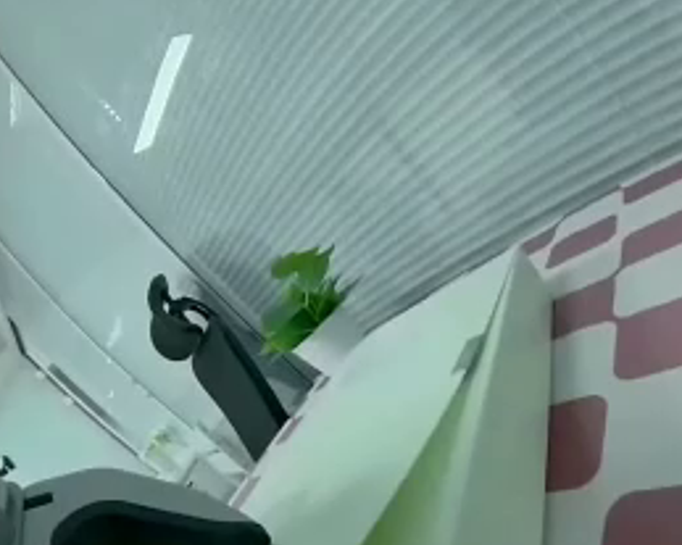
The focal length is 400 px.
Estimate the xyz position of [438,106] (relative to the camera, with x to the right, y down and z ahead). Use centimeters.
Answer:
(12.6, -23.7, 55.8)

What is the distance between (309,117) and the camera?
26.58 inches

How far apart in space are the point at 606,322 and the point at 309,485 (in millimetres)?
224

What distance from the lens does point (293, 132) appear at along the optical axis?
70.5 cm

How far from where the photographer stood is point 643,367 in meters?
0.17

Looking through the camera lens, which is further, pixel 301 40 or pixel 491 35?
pixel 301 40

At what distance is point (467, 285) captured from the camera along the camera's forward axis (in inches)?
12.46

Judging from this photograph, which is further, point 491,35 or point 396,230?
point 396,230

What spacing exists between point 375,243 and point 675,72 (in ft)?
1.72

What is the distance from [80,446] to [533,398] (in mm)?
3855

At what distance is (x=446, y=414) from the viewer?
0.522 ft

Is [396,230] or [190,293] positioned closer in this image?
[396,230]

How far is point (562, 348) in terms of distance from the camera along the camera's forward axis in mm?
253

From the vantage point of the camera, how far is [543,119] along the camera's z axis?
1.595 feet

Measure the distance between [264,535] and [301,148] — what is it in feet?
2.11

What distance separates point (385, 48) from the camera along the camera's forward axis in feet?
1.83

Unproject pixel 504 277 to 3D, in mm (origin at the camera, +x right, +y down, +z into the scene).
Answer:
(113, 0, 266)

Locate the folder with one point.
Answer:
(425, 459)
